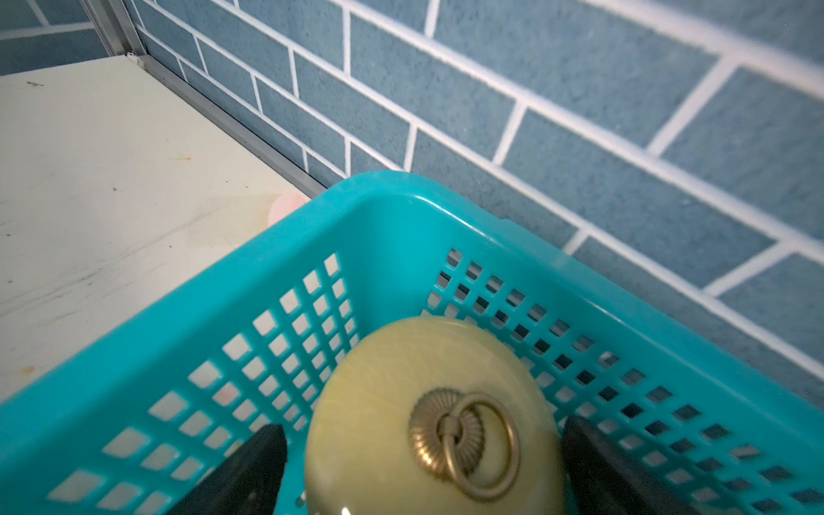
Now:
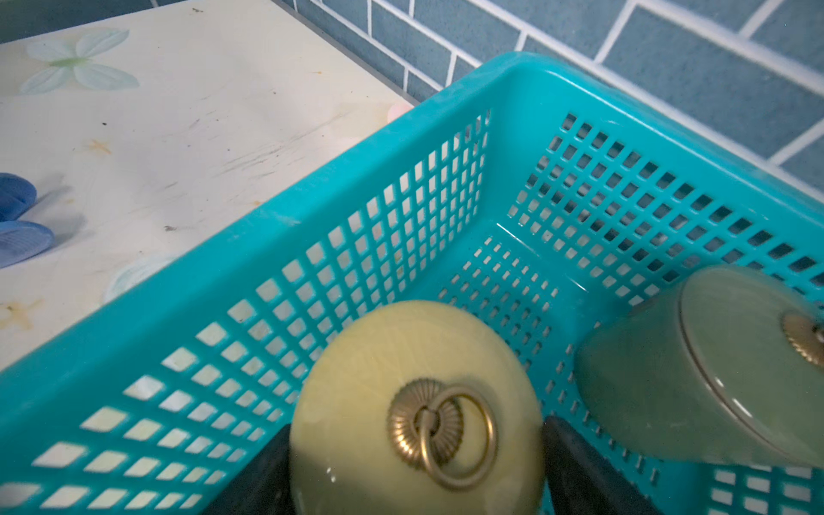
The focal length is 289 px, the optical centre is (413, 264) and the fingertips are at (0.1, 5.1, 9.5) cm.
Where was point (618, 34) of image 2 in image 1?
[513, 137]
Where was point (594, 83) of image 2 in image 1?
[469, 208]
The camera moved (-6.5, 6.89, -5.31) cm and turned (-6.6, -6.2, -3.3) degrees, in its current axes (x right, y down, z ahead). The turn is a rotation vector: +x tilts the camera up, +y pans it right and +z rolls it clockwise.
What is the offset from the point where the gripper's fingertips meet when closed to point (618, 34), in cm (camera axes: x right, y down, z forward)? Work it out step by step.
Match in image 1: (513, 137)
Lens distortion: small, but non-square pixels can throw off triangulation
Depth ≈ 20.2 cm
Right of the camera ≈ 14.3 cm
Down from the camera ≈ -15.1 cm
Offset = (right, down, depth) − fingertips = (14.3, -15.1, 20.2) − (0.1, 5.1, 9.5) = (14.2, -20.2, 10.7) cm
Between the fingers? no
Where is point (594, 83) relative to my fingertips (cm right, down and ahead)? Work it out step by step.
Match in image 1: (469, 208)
Lens distortion: small, but non-square pixels can throw off triangulation
Depth ≈ 16.9 cm
Right of the camera ≈ 10.6 cm
Down from the camera ≈ -9.9 cm
Offset = (right, down, depth) − fingertips = (10.6, -9.9, 16.9) − (0.1, 5.1, 9.5) = (10.5, -15.0, 7.4) cm
Between the fingers? no
